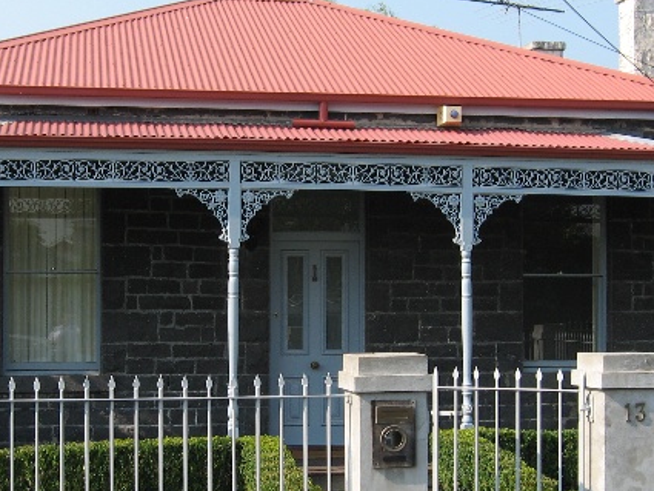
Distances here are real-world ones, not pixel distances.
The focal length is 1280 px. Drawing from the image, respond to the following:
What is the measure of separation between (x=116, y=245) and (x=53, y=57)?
9.16ft

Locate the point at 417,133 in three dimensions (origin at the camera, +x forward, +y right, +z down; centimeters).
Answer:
(1301, 92, -114)

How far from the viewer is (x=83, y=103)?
43.1 ft

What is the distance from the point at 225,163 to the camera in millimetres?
11609

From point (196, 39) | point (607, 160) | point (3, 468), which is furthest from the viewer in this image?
point (196, 39)

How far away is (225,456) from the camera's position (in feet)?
34.3

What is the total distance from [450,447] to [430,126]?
4212 millimetres

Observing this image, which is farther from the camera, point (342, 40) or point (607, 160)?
point (342, 40)

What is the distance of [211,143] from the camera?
37.3ft

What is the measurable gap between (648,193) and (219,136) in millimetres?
4145

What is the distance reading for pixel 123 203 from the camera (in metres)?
12.8

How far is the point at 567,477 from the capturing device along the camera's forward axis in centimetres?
1122

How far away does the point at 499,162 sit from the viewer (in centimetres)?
1197

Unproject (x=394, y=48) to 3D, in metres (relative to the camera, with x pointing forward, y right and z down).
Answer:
(15.74, 0.83, -2.42)

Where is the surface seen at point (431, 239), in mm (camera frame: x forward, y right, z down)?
(13326, 1092, -64)

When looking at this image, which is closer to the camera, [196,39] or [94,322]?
[94,322]

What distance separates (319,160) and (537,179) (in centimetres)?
210

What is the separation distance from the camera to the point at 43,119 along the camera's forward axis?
13008mm

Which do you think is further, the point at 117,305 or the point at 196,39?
the point at 196,39

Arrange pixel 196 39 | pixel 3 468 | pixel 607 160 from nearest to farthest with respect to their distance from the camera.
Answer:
pixel 3 468, pixel 607 160, pixel 196 39

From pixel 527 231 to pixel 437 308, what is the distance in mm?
1335

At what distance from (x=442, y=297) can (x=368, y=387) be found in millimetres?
6438

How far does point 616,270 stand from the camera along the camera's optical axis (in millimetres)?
13686
